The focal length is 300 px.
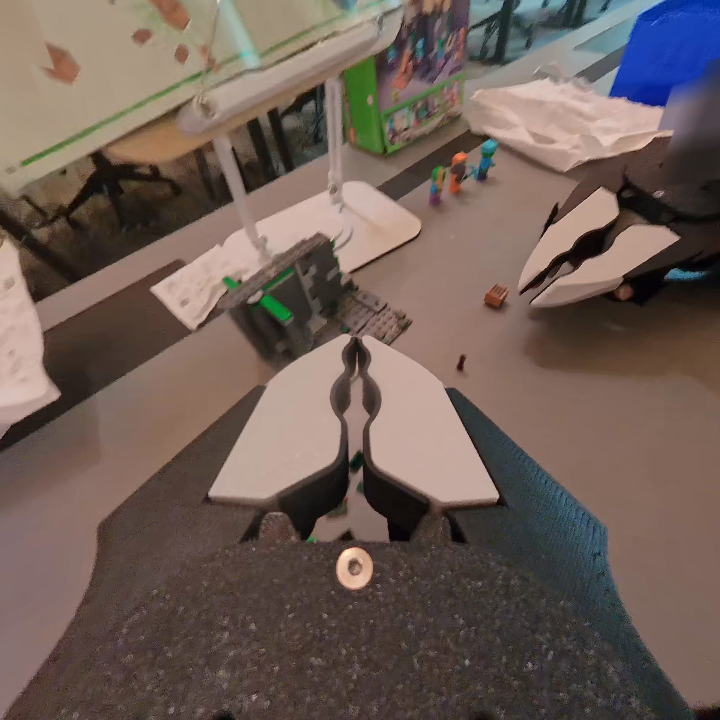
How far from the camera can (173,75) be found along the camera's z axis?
0.189 meters

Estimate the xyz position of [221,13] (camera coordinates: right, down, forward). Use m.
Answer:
(-0.089, -0.223, 0.194)

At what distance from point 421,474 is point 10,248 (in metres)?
0.433

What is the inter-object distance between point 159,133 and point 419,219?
0.285m

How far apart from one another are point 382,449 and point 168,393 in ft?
0.934

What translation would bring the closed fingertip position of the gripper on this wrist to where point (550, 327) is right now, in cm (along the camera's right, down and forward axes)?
(17.9, -2.1, 13.8)

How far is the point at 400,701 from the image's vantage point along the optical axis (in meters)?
0.037

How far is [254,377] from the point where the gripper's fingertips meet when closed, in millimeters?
177

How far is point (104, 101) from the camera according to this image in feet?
0.584

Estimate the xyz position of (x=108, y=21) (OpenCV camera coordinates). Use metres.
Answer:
(-0.141, -0.189, 0.169)

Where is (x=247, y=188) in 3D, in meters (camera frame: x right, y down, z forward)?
(-0.662, -1.009, 1.780)

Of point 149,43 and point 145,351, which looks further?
point 145,351

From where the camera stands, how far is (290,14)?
228 mm

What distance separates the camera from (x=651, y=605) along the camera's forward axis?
175 mm

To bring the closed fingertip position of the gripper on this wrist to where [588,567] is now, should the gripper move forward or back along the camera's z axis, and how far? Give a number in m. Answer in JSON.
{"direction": "back", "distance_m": 0.090}

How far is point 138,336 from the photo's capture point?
0.332m

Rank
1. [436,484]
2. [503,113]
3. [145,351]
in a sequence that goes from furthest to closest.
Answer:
[503,113] > [145,351] > [436,484]

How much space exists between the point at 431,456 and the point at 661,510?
0.763ft

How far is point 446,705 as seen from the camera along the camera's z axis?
0.037 m

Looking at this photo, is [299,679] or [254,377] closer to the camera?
[299,679]

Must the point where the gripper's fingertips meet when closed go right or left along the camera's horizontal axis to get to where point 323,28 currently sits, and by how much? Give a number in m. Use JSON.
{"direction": "left", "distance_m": 0.028}

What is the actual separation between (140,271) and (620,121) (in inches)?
26.01

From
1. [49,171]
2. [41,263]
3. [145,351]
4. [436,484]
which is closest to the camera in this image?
[436,484]

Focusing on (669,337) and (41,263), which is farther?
(41,263)

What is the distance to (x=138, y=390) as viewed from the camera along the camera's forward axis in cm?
29.4

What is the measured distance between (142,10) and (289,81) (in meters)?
0.094

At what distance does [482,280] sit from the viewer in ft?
1.060
